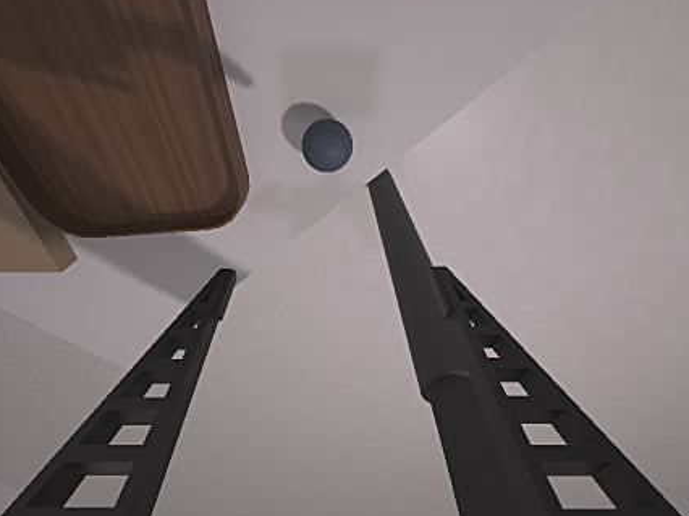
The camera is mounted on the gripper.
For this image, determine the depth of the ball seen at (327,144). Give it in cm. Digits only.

20.3

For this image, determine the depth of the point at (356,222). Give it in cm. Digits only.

117.6

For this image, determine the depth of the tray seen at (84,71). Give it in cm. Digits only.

19.7

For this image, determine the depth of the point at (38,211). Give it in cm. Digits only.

24.1

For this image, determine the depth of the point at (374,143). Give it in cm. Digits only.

24.2

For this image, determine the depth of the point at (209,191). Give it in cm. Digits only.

25.8

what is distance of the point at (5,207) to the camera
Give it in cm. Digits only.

23.6

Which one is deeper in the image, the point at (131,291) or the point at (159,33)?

point at (131,291)

